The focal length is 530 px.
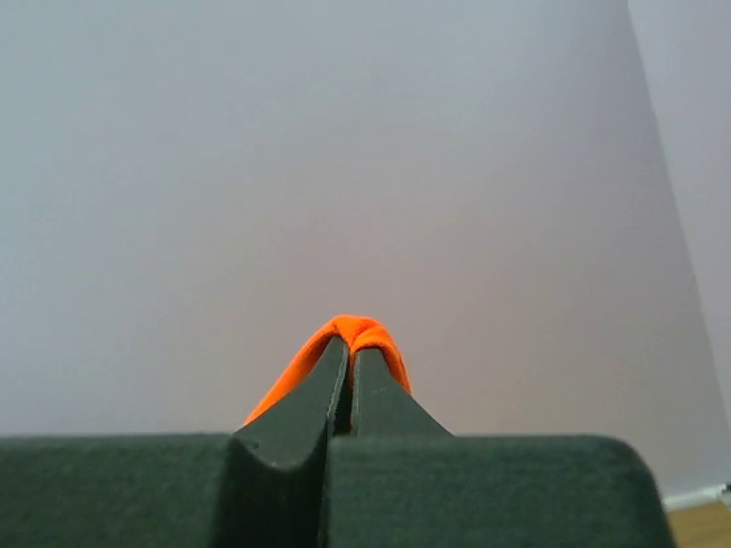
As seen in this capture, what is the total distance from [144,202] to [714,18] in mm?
719

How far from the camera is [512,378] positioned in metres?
0.78

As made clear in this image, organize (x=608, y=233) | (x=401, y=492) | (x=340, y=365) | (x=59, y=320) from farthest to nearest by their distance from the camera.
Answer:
(x=59, y=320), (x=608, y=233), (x=340, y=365), (x=401, y=492)

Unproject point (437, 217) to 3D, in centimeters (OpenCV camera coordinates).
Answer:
(9.9, -7.8, 72.1)

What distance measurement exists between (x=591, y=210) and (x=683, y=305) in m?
0.19

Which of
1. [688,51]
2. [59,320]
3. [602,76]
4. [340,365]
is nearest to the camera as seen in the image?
[340,365]

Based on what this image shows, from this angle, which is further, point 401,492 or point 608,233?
point 608,233

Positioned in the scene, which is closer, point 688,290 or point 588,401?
point 688,290

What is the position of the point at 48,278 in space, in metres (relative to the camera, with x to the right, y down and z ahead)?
(-0.487, 0.007, 0.809)

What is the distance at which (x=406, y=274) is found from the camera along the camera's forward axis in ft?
2.46

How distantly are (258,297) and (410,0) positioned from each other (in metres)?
0.45

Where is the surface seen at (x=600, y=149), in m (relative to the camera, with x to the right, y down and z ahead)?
(0.305, -0.162, 0.671)

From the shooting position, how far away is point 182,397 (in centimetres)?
84.9

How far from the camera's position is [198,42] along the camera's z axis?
2.226 ft

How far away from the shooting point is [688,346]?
2.420 feet

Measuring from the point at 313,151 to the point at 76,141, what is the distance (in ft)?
1.10

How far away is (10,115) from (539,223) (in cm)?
74.9

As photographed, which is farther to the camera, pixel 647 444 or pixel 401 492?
pixel 647 444

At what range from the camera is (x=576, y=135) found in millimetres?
670

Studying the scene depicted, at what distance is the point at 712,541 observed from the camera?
704mm

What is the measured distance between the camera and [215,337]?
809 mm

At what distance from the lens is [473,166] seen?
695mm

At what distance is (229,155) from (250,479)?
2.376 ft
